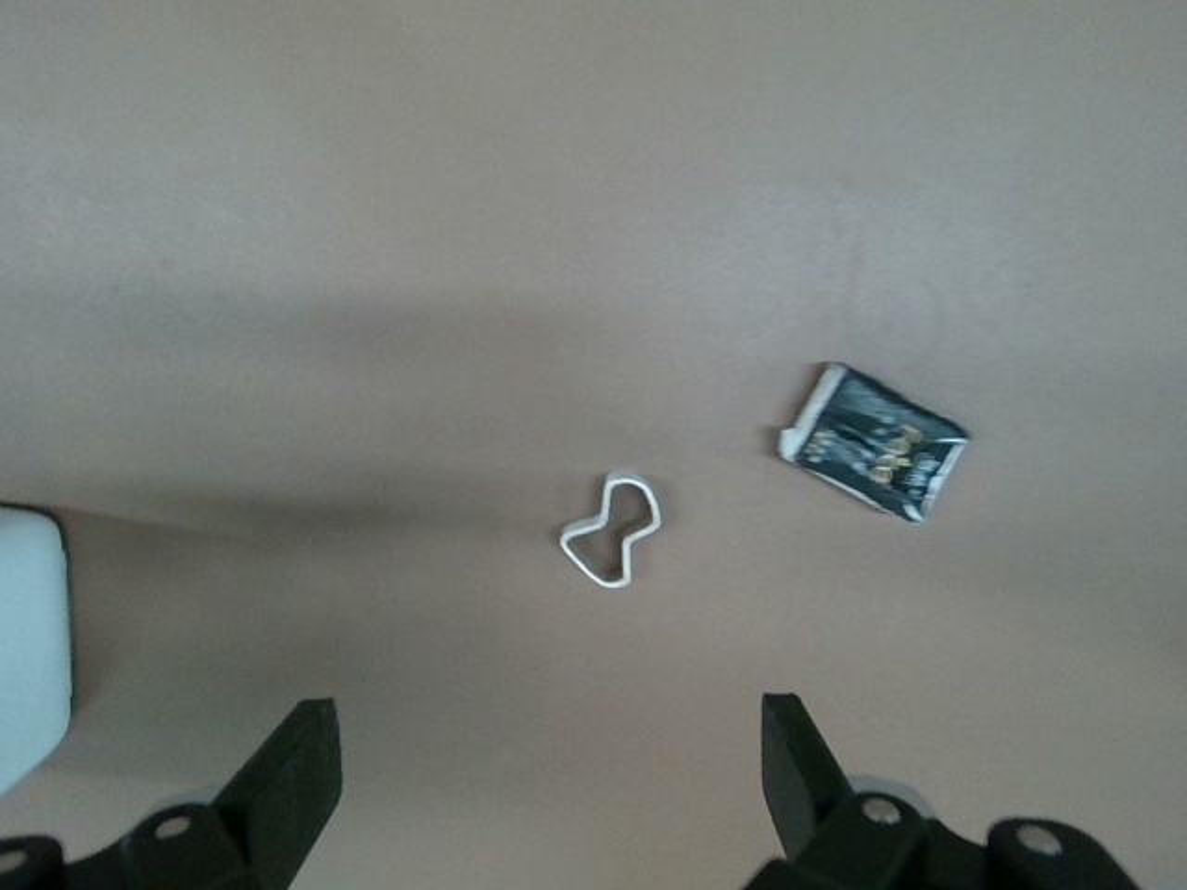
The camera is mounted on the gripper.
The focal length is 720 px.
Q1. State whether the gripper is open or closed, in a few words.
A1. The gripper is open.

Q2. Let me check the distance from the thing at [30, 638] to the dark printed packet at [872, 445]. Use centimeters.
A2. approximately 43.1 centimetres

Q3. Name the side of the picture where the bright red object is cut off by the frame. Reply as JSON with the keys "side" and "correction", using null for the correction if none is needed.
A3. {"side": "left", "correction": "The object cut off by the frame is pale bluish-white, not bright red."}

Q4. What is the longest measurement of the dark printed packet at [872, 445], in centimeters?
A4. approximately 7.7 centimetres

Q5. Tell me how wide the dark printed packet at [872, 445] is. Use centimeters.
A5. approximately 5.2 centimetres

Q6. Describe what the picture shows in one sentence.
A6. Two black gripper fingers reach in from the bottom over a plain beige-grey surface holding a small white looped outline shape and a dark printed packet, with a pale rounded object partly visible at the left edge.

